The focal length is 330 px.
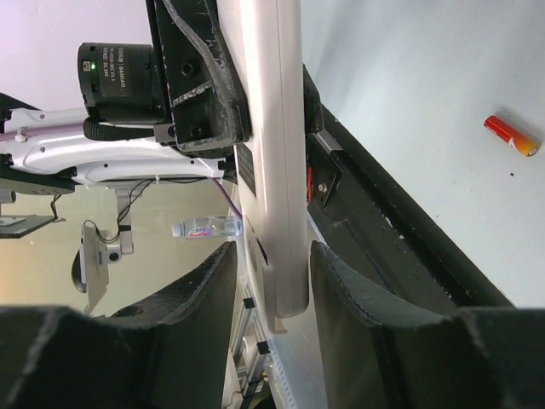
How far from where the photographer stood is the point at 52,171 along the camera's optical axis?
374 millimetres

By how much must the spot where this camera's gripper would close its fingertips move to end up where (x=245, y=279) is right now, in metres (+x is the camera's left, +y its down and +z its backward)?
(0.083, 0.186, -0.773)

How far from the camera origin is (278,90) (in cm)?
9.9

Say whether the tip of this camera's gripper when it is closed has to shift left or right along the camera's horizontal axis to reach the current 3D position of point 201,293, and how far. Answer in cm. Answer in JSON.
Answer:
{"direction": "left", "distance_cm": 1.8}

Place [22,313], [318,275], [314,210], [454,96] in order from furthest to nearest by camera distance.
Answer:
[314,210] → [454,96] → [318,275] → [22,313]

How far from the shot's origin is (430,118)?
0.327 m

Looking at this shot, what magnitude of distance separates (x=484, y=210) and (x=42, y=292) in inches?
71.97

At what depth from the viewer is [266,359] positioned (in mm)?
797

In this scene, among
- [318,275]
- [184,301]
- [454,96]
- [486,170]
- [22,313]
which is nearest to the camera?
[22,313]

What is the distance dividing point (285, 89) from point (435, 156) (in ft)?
0.891

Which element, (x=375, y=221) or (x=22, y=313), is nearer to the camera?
(x=22, y=313)

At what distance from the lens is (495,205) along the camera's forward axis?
270 mm

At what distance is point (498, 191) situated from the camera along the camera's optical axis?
0.875 feet

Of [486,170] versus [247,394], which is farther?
[247,394]

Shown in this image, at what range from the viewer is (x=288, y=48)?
0.095 meters

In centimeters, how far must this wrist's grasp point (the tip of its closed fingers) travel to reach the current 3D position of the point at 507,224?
21.7

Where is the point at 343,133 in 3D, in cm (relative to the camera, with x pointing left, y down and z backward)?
(-9.5, -10.3, -47.0)

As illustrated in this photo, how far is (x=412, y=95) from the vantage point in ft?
1.137

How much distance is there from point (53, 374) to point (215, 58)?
112 millimetres

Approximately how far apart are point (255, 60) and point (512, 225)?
0.257 meters

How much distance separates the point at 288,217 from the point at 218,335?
4.4 cm

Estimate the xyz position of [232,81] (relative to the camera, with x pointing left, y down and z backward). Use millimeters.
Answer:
(14, -42, -111)

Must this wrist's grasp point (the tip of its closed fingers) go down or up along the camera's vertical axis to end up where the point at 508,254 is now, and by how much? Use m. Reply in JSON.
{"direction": "down", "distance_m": 0.021}

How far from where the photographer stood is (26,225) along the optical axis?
794mm

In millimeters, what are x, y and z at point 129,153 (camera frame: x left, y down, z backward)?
(169, -60, -380)

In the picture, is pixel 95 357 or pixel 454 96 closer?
pixel 95 357

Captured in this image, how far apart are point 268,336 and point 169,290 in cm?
75.2
